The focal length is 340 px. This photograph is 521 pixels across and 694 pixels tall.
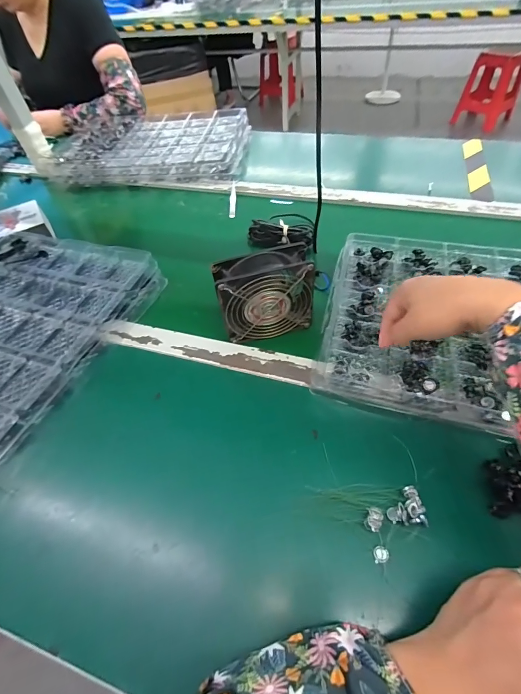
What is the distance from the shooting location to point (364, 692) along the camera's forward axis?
0.200 m

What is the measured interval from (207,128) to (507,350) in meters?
0.902

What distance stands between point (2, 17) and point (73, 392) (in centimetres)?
138.9

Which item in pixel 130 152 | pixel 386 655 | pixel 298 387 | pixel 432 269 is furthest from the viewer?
pixel 130 152

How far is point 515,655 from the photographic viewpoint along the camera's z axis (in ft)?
0.629

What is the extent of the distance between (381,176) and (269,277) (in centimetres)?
235.3

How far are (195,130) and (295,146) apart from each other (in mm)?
1726

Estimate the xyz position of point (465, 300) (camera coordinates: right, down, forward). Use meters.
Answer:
(0.159, -0.036, 0.260)

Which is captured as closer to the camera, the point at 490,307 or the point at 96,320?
the point at 490,307

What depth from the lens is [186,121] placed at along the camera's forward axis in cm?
90.8

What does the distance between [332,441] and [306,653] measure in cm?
17.8

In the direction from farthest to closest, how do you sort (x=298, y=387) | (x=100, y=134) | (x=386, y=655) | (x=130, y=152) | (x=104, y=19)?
(x=104, y=19) → (x=100, y=134) → (x=130, y=152) → (x=298, y=387) → (x=386, y=655)

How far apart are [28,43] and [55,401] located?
135.1cm

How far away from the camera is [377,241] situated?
0.541 metres

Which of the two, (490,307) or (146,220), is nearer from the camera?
(490,307)

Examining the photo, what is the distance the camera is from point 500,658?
0.195m

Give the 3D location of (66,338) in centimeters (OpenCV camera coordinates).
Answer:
(-26.3, -1.2, 45.5)

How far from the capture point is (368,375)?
15.46 inches

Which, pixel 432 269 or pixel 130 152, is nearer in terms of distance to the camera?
pixel 432 269

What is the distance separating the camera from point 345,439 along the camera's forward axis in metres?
0.364

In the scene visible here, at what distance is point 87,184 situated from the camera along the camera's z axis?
824 millimetres

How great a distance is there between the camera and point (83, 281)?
52.9 centimetres

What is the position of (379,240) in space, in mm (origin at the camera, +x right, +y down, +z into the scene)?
(191, -171, 541)
